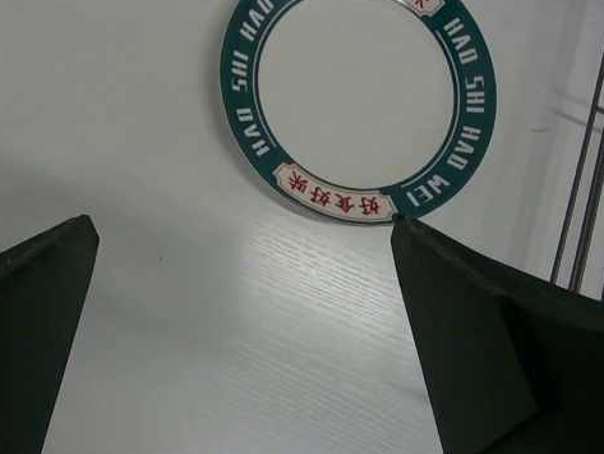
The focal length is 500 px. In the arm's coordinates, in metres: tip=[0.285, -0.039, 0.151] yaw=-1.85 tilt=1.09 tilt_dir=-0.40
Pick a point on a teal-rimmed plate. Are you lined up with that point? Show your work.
Teal-rimmed plate: at (359, 86)
Going straight down, the gripper lands at: (197, 247)
Gap right in the picture ≈ 0.101 m
Gap up in the picture ≈ 0.102 m
Picture right, in the arm's axes = (cos(yaw), sin(yaw)) = (cos(-1.85), sin(-1.85)) = (-0.276, -0.961)
Picture up, in the arm's axes = (-sin(yaw), cos(yaw)) = (0.961, -0.276)
Move = gap right × picture right + gap up × picture up = 0.101 × (-0.276, -0.961) + 0.102 × (0.961, -0.276) = (0.070, -0.125) m
Goal = tip + move = (0.285, -0.039) + (0.070, -0.125) = (0.355, -0.164) m
Distance to move = √(0.070² + (-0.125)²) = 0.143 m
Lined up (within 0.02 m)? 0.143 ≥ 0.02, so no
